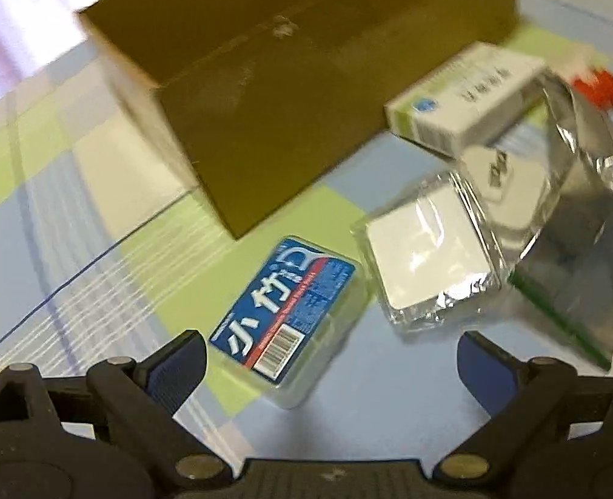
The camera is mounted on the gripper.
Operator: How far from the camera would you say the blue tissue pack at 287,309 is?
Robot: Roughly 229 millimetres
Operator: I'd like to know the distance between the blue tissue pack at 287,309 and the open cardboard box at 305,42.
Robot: Roughly 147 millimetres
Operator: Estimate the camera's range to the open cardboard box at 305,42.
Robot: Roughly 234 millimetres
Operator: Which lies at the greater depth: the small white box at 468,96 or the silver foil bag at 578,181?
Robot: The small white box
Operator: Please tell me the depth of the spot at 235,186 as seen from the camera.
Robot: Roughly 267 millimetres
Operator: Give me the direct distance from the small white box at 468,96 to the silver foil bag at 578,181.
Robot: Roughly 126 millimetres
